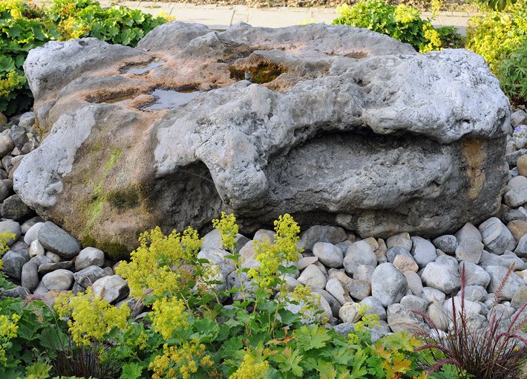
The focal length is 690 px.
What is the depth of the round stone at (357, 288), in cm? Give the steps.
Edges: (347, 288), (371, 288)
Physical size: about 14.8 cm
Size in pixels = 371 - 347 = 24 px
Distance = focal length * physical size / size in pixels = 690 * 14.8 / 24 = 425.5 cm
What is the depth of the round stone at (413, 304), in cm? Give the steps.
Edges: (401, 299), (427, 308)
Physical size: about 16.4 cm
Size in pixels = sqrt((427 - 401)^2 + (308 - 299)^2) = 28 px
Distance = focal length * physical size / size in pixels = 690 * 16.4 / 28 = 404.1 cm
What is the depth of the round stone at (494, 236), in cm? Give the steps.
Edges: (489, 218), (503, 253)
Physical size: about 26.2 cm
Size in pixels = sqrt((503 - 489)^2 + (253 - 218)^2) = 38 px
Distance = focal length * physical size / size in pixels = 690 * 26.2 / 38 = 475.7 cm
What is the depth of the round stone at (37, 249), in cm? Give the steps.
Edges: (36, 239), (36, 256)
Physical size: about 11.4 cm
Size in pixels = 256 - 239 = 17 px
Distance = focal length * physical size / size in pixels = 690 * 11.4 / 17 = 462.7 cm
